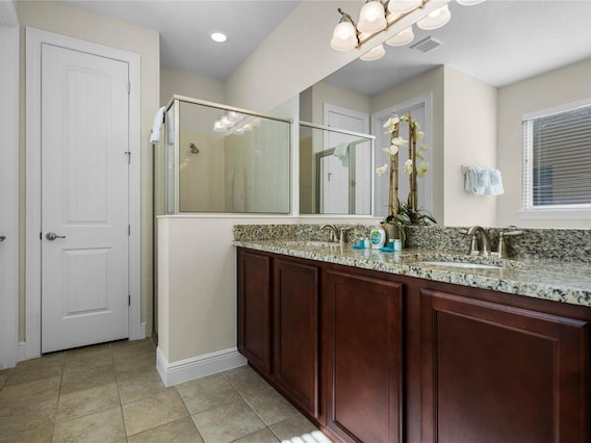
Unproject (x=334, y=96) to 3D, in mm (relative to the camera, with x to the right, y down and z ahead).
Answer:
(264, -859, 2116)

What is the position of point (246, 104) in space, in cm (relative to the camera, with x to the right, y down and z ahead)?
(-53, -126, 329)

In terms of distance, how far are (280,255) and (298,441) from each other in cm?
89

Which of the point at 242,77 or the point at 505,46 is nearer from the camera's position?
the point at 505,46

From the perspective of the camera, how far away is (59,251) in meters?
2.43

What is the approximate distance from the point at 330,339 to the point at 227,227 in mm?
1136

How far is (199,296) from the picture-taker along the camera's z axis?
207 centimetres

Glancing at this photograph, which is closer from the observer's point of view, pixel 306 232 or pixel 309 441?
pixel 309 441

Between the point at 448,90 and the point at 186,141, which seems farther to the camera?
the point at 186,141

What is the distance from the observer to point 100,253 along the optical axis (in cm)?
258

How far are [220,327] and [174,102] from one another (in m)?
1.60

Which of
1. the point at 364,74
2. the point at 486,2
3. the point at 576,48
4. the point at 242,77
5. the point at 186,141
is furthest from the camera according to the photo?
the point at 242,77

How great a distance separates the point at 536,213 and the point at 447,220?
342 mm

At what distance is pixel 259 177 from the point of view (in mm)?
2600

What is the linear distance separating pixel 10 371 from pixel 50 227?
105cm

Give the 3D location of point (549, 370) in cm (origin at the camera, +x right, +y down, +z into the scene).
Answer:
(58, 34, 72)

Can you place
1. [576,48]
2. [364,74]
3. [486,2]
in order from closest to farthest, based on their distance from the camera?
[576,48]
[486,2]
[364,74]

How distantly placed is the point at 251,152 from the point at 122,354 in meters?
1.92

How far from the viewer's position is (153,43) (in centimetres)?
284

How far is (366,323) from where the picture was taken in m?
1.18

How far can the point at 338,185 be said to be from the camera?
2211 mm

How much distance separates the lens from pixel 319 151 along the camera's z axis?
2342 millimetres

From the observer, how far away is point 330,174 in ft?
7.55
